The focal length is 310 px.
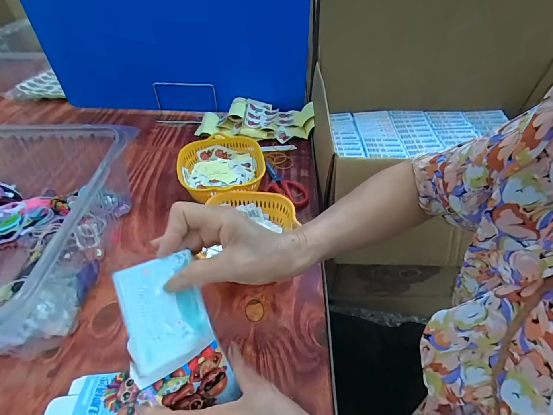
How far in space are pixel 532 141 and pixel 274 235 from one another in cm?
20.9

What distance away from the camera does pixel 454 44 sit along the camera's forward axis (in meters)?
0.818

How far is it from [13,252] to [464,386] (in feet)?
1.967

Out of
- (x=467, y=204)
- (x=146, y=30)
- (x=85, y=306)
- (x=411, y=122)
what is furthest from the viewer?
(x=411, y=122)

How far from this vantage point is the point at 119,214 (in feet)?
1.708

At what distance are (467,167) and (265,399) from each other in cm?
27.5

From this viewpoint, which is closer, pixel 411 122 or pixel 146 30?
pixel 146 30

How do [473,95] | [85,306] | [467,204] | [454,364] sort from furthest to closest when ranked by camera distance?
[473,95]
[85,306]
[467,204]
[454,364]

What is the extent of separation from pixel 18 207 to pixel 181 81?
1.354 feet

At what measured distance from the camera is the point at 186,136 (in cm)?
71.9

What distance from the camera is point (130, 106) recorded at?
830mm

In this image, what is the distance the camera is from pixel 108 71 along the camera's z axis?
0.718 metres

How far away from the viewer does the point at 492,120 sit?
2.444ft

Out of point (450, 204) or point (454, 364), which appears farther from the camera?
point (450, 204)

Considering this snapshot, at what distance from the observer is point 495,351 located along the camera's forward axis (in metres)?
0.236

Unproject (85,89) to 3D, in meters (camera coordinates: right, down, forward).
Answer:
(-0.489, -0.301, 0.788)

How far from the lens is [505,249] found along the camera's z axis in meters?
0.250

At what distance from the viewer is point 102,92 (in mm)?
793

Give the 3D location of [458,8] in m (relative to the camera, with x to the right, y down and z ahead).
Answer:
(0.442, -0.482, 0.746)

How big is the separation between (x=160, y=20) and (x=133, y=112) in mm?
356

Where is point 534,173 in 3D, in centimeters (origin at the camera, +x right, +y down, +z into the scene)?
(19.1, -2.5, 22.8)

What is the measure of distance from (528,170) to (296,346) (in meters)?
0.294

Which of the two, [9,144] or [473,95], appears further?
[473,95]
